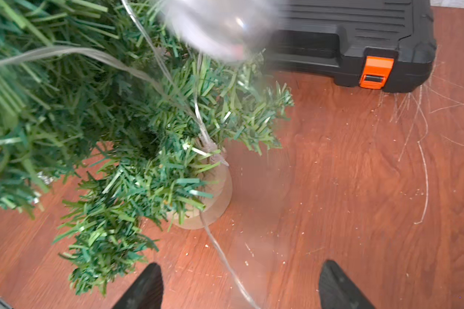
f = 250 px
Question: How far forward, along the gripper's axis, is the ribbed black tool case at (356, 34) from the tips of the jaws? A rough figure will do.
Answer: approximately 34 cm

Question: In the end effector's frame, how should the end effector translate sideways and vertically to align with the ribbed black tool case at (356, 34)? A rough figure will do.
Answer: 17 cm to the right; 5 cm up

